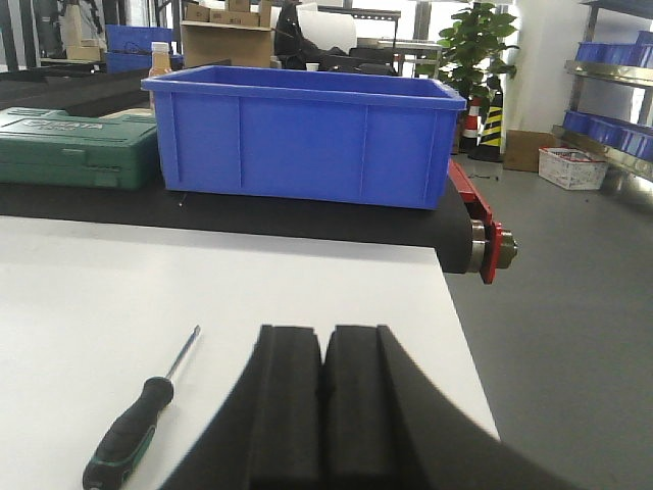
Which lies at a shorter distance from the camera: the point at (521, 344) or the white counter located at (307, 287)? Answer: The white counter located at (307, 287).
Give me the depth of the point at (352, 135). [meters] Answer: 0.758 m.
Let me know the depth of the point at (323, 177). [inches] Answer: 31.1 in.
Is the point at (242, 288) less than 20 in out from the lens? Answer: No.
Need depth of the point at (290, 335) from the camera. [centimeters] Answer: 10.9 cm.
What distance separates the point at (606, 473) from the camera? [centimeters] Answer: 133.6 cm.
